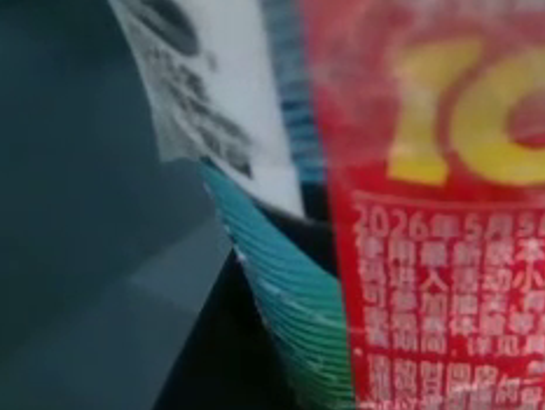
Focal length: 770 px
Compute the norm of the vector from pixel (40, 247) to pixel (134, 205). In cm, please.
Around 3.7 cm.
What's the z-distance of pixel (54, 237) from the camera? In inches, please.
Roughly 11.7 in from the viewpoint.
